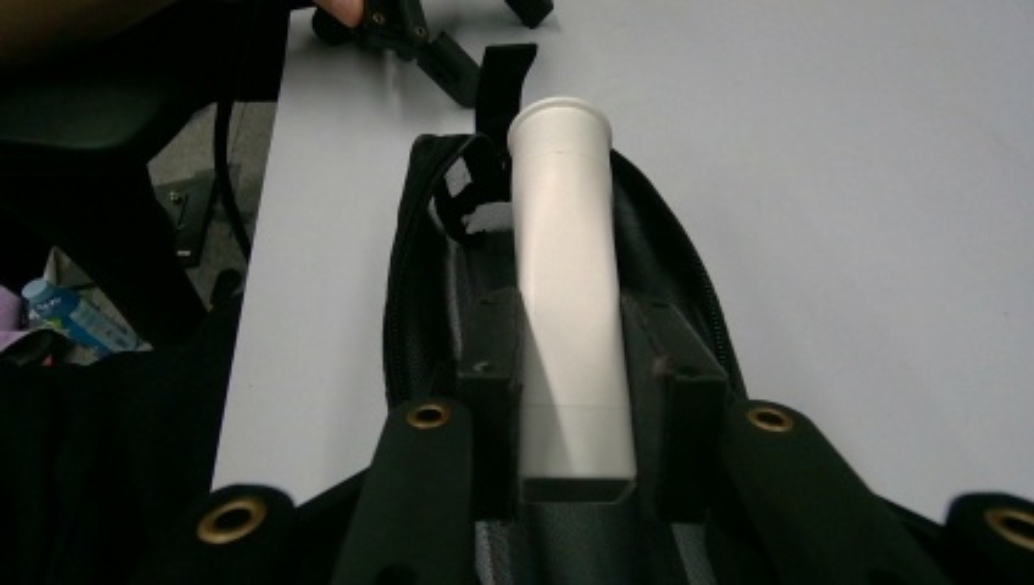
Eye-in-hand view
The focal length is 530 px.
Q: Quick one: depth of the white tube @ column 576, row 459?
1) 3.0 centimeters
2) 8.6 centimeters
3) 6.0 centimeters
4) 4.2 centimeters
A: 2
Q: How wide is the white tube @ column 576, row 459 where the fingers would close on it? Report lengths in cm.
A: 1.9 centimeters
